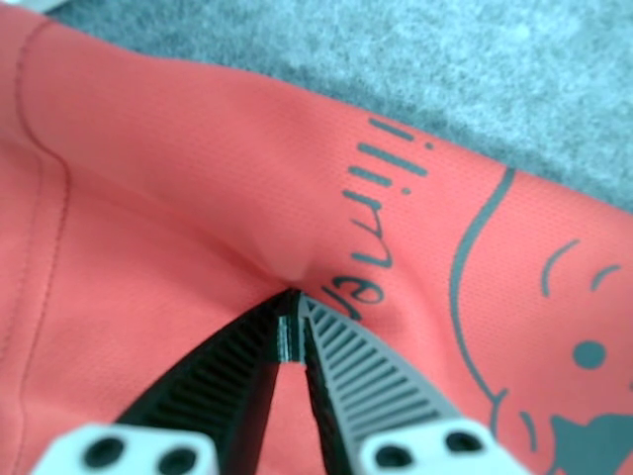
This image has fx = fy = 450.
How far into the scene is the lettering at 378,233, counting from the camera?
Approx. 12.1 centimetres
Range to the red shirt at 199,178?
Approx. 11.1 centimetres
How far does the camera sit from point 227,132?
Approx. 10.9 centimetres
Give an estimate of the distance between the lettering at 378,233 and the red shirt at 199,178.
Approx. 4.9 centimetres
